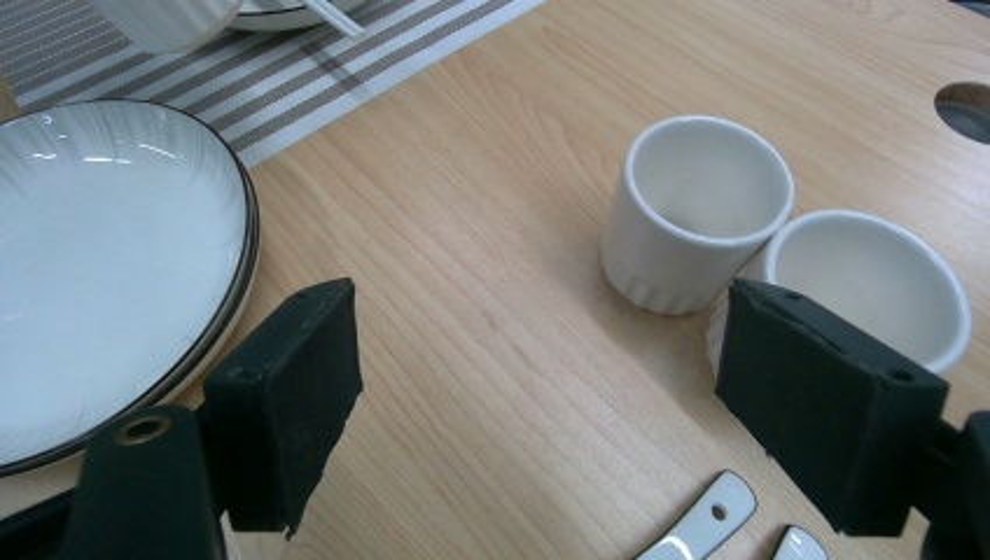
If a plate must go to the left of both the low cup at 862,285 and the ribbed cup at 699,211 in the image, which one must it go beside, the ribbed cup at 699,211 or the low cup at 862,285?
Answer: the ribbed cup
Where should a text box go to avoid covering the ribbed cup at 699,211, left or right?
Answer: left
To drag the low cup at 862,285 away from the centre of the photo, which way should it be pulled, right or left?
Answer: right
